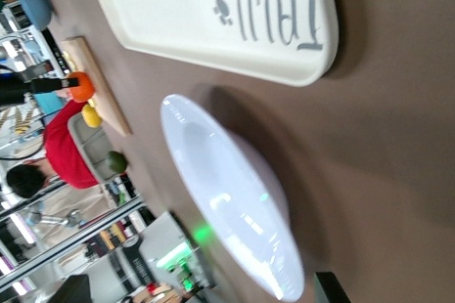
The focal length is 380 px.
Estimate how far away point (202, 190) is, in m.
0.439
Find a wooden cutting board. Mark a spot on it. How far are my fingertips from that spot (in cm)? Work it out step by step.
Where the fingertips would meet: at (203, 278), depth ≈ 16.4 cm
Wooden cutting board: at (76, 51), depth ≈ 86.2 cm
Ahead = object depth − fingertip depth = 86.2 − 16.4 = 69.8 cm
Right of the fingertips ≈ -33.5 cm
Down from the fingertips ≈ -26.3 cm
Straight-line distance = √(ahead² + right² + down²) = √(69.8² + (-33.5)² + (-26.3)²) = 81.8 cm
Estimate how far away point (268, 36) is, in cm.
22.3
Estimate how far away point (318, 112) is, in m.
0.224
